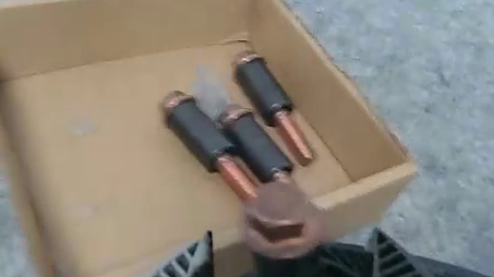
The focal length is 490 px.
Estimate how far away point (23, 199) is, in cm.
19.3
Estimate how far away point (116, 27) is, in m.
0.258
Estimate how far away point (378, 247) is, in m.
0.117
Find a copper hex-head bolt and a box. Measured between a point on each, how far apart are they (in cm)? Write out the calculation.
Copper hex-head bolt: at (254, 76), depth: about 26.4 cm
Box: at (80, 67), depth: about 26.5 cm
Gap across the image: about 9.4 cm
Depth gap = 26.5 - 26.4 = 0.1 cm
Straight-line distance = sqrt(gap across the image^2 + depth gap^2) = sqrt(9.4^2 + 0.1^2) = 9.4 cm
